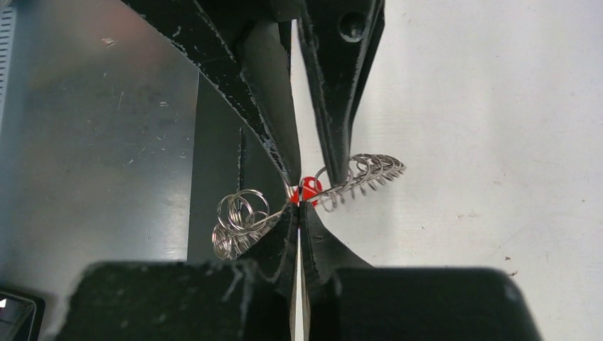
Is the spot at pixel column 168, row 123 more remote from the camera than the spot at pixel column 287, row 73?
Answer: Yes
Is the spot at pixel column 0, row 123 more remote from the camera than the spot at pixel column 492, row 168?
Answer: Yes
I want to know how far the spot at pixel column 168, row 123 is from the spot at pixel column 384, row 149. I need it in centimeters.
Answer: 28.7 centimetres
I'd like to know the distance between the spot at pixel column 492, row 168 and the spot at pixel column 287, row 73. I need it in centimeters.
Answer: Somewhere around 27.7 centimetres.
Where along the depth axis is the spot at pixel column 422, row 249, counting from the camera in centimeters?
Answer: 33.2 centimetres from the camera.
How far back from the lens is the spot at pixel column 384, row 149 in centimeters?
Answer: The camera is 35.4 centimetres from the spot at pixel column 384, row 149.
